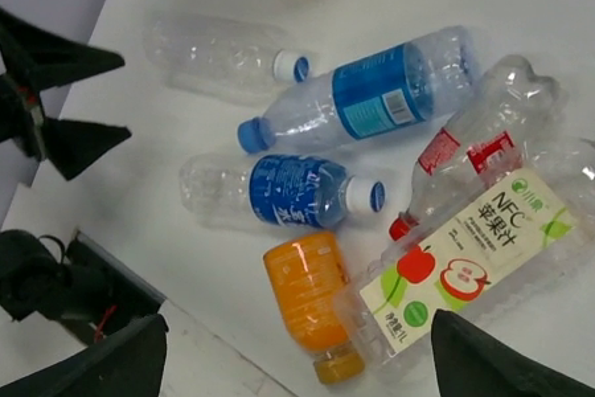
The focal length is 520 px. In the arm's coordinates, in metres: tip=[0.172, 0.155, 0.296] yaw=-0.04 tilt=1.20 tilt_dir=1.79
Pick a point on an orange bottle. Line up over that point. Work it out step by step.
Orange bottle: pixel (307, 273)
Going straight down, the gripper lands at: (521, 357)
Offset right in the picture ≈ -0.138 m
Offset up in the picture ≈ 0.068 m
Picture right, in the arm's axes = (cos(yaw), sin(yaw)) = (cos(-0.04), sin(-0.04)) = (0.999, -0.040)
Picture up, in the arm's axes = (-sin(yaw), cos(yaw)) = (0.040, 0.999)
Move = offset right × picture right + offset up × picture up = -0.138 × (0.999, -0.040) + 0.068 × (0.040, 0.999) = (-0.135, 0.073) m
New position = tip + move = (0.172, 0.155) + (-0.135, 0.073) = (0.037, 0.228) m
Distance to move = √((-0.135)² + 0.073²) = 0.153 m
Lined up before the move (within 0.02 m)? 0.153 ≥ 0.02, so no
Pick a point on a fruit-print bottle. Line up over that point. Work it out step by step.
Fruit-print bottle: pixel (471, 262)
Going straight down, the gripper lands at: (521, 357)
Offset right in the picture ≈ -0.006 m
Offset up in the picture ≈ 0.056 m
Picture right, in the arm's axes = (cos(yaw), sin(yaw)) = (cos(-0.04), sin(-0.04)) = (0.999, -0.040)
Picture up, in the arm's axes = (-sin(yaw), cos(yaw)) = (0.040, 0.999)
Move = offset right × picture right + offset up × picture up = -0.006 × (0.999, -0.040) + 0.056 × (0.040, 0.999) = (-0.004, 0.056) m
New position = tip + move = (0.172, 0.155) + (-0.004, 0.056) = (0.168, 0.211) m
Distance to move = √((-0.004)² + 0.056²) = 0.056 m
Lined up before the move (within 0.02 m)? 0.056 ≥ 0.02, so no
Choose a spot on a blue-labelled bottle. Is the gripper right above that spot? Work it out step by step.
Blue-labelled bottle: pixel (418, 81)
Going straight down, the gripper lands at: (521, 357)
Offset right in the picture ≈ -0.040 m
Offset up in the picture ≈ 0.205 m
Picture right, in the arm's axes = (cos(yaw), sin(yaw)) = (cos(-0.04), sin(-0.04)) = (0.999, -0.040)
Picture up, in the arm's axes = (-sin(yaw), cos(yaw)) = (0.040, 0.999)
Move = offset right × picture right + offset up × picture up = -0.040 × (0.999, -0.040) + 0.205 × (0.040, 0.999) = (-0.032, 0.206) m
New position = tip + move = (0.172, 0.155) + (-0.032, 0.206) = (0.140, 0.361) m
Distance to move = √((-0.032)² + 0.206²) = 0.208 m
Lined up (within 0.02 m)? 0.208 ≥ 0.02, so no
